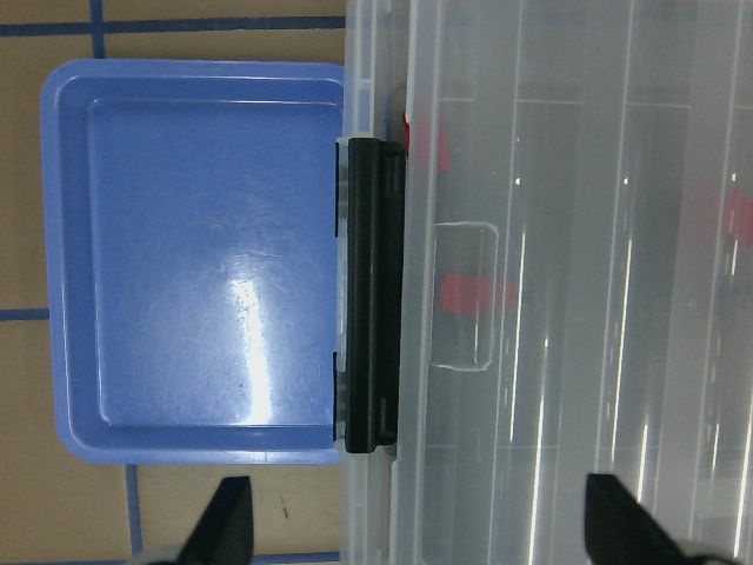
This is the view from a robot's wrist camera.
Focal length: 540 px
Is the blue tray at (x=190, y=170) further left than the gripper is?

yep

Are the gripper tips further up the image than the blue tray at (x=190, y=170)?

nope

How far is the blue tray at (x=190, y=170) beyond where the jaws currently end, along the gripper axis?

around 31.8 centimetres

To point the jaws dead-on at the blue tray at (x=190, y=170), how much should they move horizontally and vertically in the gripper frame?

left: 17.4 centimetres, up: 12.2 centimetres

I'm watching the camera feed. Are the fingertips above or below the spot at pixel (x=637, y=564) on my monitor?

above

